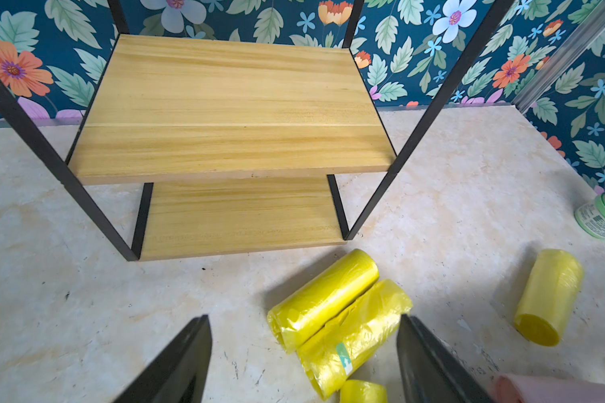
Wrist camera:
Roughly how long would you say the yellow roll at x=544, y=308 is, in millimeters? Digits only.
139
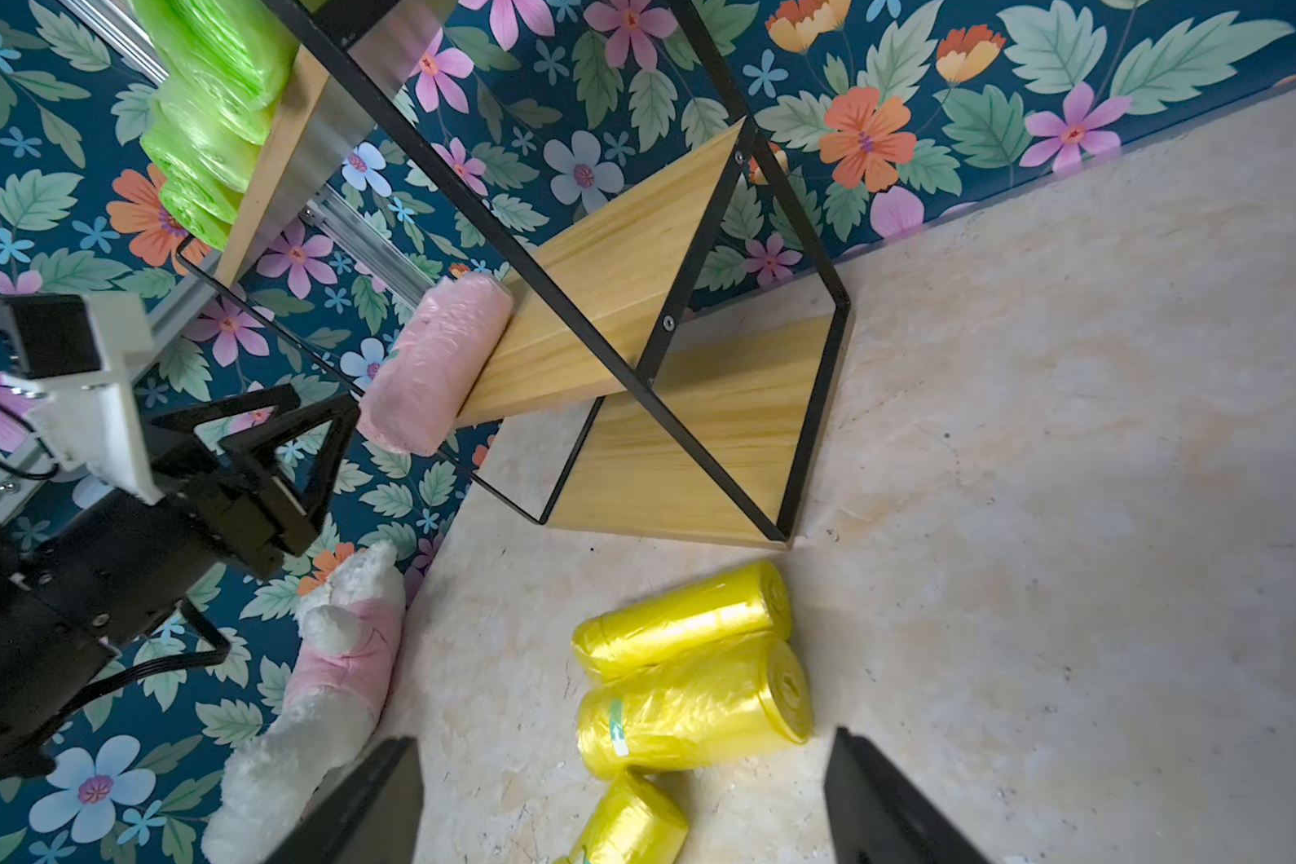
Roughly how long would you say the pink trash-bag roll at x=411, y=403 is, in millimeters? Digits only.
150
